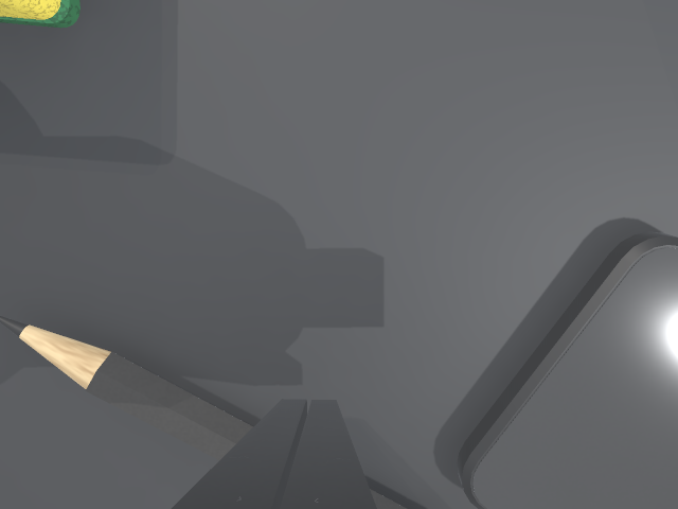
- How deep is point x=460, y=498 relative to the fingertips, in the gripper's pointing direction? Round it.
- 1 cm
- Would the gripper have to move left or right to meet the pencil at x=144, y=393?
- left
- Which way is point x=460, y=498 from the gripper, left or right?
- right
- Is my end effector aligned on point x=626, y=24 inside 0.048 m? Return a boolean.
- false
